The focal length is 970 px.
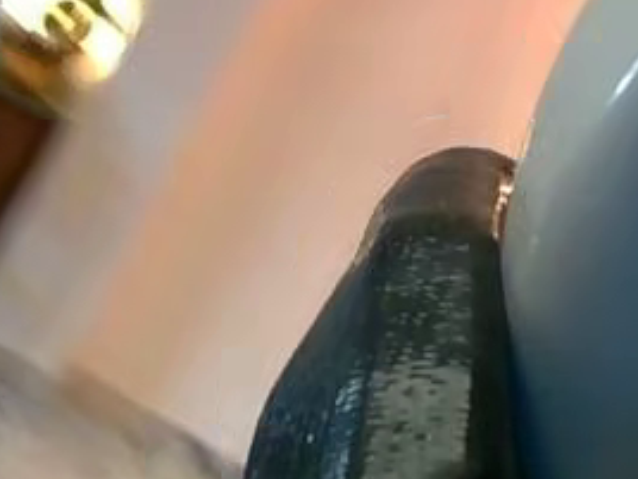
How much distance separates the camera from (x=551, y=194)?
62 millimetres

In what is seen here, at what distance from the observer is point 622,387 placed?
0.063m

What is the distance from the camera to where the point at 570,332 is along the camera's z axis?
63 millimetres

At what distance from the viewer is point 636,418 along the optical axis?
6.4 centimetres

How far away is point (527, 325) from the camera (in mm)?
65

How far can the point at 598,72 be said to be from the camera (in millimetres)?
60
